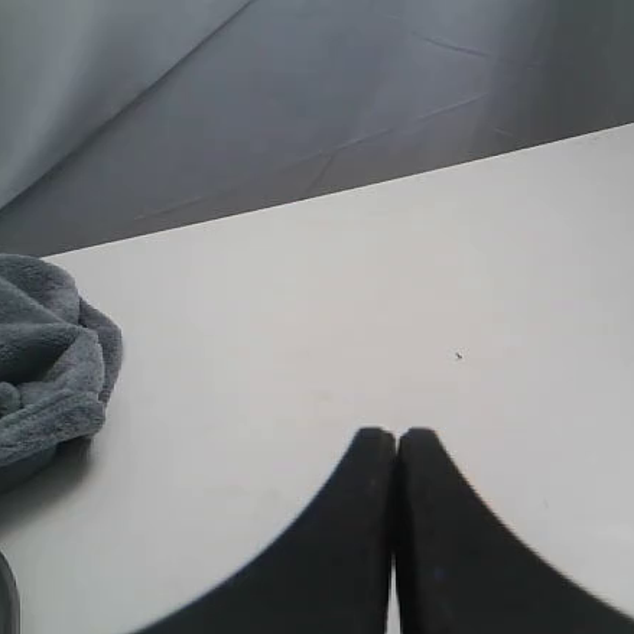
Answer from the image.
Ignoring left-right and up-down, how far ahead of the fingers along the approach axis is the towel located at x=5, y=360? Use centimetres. ~32.3 cm.
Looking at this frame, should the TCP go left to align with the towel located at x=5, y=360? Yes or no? Yes.
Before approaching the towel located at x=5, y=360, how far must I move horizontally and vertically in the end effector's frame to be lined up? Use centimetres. 24.2 cm to the left and 11.2 cm down.
